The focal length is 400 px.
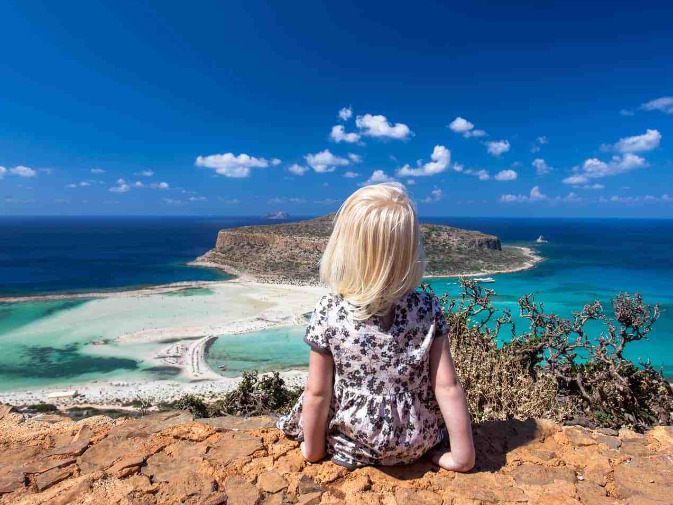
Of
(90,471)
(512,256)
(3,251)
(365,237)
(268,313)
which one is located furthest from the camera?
(3,251)

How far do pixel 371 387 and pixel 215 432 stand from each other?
4.68 ft

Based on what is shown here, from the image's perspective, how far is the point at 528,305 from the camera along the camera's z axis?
5649 mm

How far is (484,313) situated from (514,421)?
25.7 m

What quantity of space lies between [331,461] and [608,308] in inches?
1294

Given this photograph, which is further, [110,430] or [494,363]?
[494,363]

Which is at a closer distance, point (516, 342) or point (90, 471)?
point (90, 471)

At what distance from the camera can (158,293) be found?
37154 millimetres

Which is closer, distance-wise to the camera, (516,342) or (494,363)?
(494,363)

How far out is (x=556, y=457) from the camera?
2.36 metres

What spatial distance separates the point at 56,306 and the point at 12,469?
35.3 m

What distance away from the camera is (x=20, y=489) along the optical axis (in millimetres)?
2239

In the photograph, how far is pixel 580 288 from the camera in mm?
37607

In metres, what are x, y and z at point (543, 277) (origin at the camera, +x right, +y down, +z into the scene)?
(23.92, 2.99, 44.48)

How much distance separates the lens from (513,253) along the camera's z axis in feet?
209

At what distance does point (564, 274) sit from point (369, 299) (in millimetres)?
52734

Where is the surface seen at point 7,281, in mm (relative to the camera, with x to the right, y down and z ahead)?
(-33195, 3017, 44218)

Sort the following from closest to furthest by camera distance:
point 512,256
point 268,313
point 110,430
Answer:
point 110,430 < point 268,313 < point 512,256

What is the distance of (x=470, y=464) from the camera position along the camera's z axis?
2056 mm

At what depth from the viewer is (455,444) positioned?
2.02m

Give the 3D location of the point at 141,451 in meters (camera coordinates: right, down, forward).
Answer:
(-1.18, 1.22, 2.59)

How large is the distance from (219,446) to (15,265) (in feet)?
228

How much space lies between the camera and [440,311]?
1.98 m
